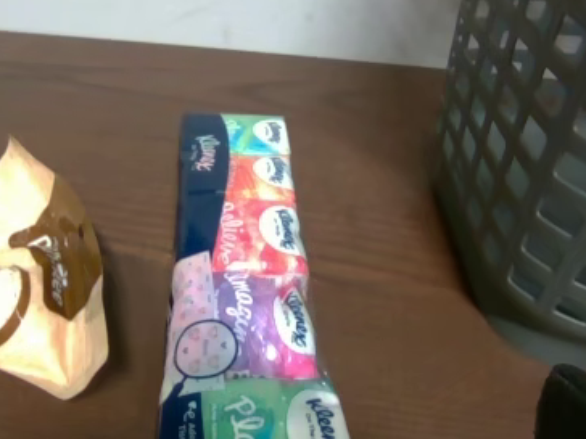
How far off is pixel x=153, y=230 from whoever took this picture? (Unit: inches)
13.8 in.
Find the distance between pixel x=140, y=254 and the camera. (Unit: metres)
0.330 m.
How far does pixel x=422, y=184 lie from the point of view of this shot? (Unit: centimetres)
43.7 cm.
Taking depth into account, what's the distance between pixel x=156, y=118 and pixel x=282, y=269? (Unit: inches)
10.5 in.
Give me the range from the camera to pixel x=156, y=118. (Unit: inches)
18.2 in.
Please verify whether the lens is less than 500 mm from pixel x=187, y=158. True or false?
True.
